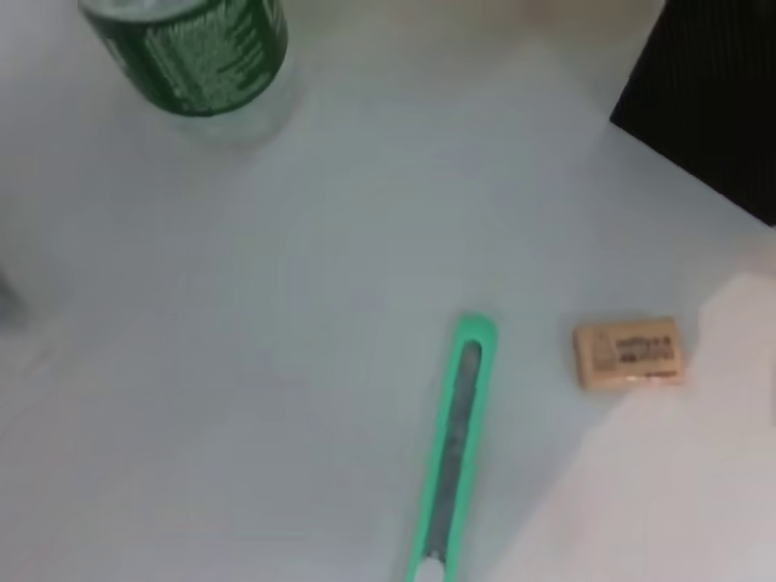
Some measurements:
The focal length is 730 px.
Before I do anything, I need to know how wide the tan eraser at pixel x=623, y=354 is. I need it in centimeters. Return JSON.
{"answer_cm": 2.1}
